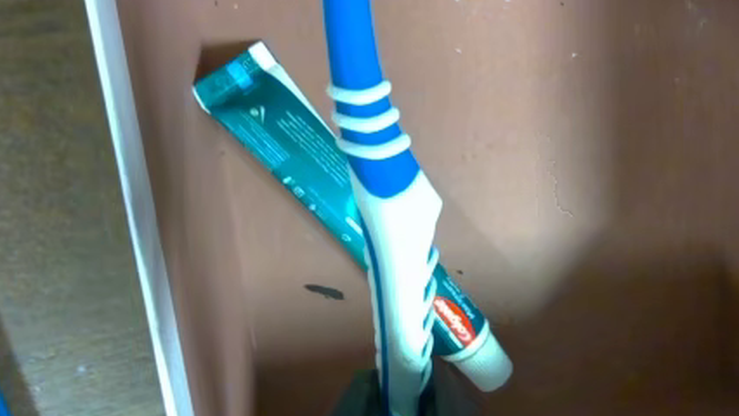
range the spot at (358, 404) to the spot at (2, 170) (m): 0.17
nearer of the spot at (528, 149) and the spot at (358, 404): spot at (358, 404)
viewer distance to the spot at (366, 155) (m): 0.08
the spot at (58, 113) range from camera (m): 0.19
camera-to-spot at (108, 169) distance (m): 0.20
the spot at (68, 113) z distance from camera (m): 0.19
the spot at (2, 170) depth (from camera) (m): 0.20
